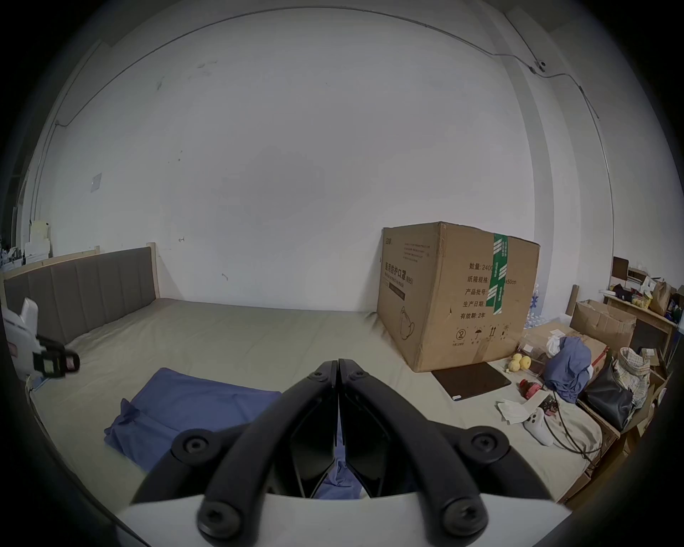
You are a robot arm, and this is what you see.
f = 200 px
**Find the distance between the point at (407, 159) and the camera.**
Approx. 104.6 cm.

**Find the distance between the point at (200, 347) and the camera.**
Approx. 61.7 cm.

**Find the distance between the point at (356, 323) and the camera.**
Approx. 100.4 cm.

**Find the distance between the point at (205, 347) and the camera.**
Approx. 62.7 cm.

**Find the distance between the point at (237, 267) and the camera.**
Approx. 109.1 cm.

